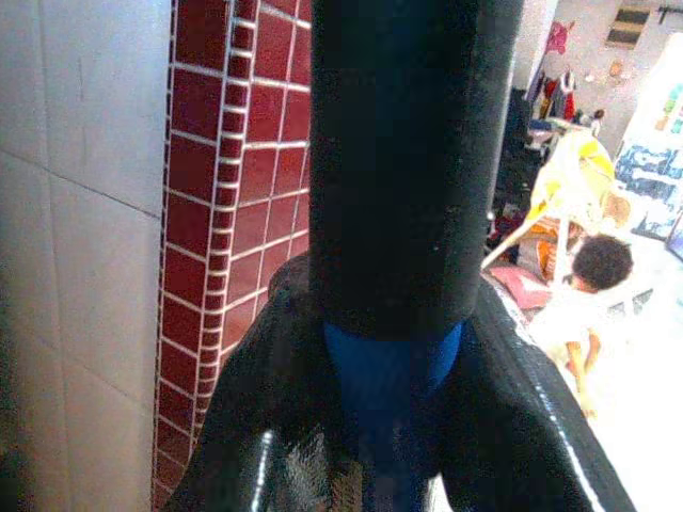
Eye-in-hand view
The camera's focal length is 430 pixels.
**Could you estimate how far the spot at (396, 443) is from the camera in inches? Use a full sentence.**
In camera coordinates, the spot at (396, 443) has a depth of 2.5 inches.

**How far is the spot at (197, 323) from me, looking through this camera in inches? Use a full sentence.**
The z-distance from the camera to the spot at (197, 323) is 14.5 inches.

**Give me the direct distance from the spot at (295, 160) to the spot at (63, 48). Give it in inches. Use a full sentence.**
The estimated distance from the spot at (63, 48) to the spot at (295, 160) is 8.8 inches.

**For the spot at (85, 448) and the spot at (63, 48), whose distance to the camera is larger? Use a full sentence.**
Comparing the spot at (63, 48) and the spot at (85, 448), the more distant object is the spot at (85, 448).

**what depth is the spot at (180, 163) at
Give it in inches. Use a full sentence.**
The camera is separated from the spot at (180, 163) by 12.9 inches.

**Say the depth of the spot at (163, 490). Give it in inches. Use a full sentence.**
From the look of it, the spot at (163, 490) is 18.4 inches from the camera.

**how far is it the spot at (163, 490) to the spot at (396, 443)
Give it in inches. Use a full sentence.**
The direct distance between the spot at (163, 490) and the spot at (396, 443) works out to 19.9 inches.

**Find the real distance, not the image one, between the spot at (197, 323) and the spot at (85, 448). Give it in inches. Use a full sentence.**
Measured in 3D, the distance from the spot at (197, 323) to the spot at (85, 448) is 13.0 inches.

